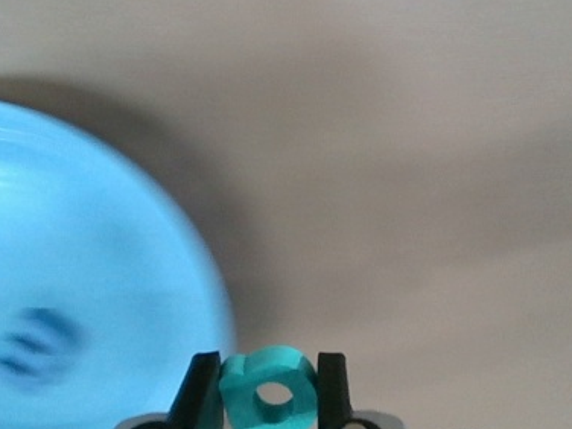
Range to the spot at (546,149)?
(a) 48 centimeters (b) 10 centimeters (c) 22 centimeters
(c) 22 centimeters
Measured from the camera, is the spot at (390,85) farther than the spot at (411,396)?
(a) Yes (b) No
(b) No
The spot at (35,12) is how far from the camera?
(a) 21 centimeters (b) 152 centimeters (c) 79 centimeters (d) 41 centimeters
(a) 21 centimeters
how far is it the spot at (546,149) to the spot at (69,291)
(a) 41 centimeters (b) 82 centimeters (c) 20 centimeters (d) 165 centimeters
(c) 20 centimeters
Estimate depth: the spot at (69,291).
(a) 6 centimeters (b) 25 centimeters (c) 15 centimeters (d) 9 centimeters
(b) 25 centimeters
